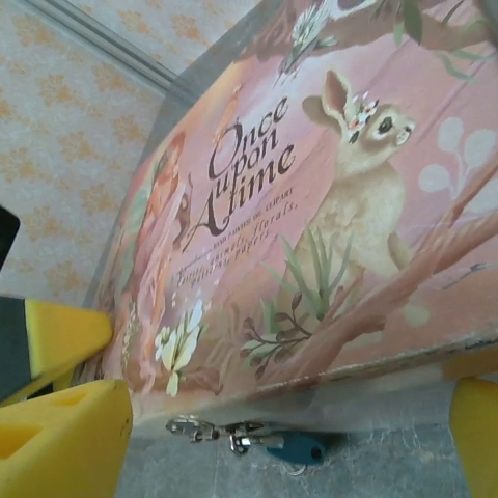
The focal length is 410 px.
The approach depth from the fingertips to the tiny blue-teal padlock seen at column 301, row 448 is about 4.6 centimetres.
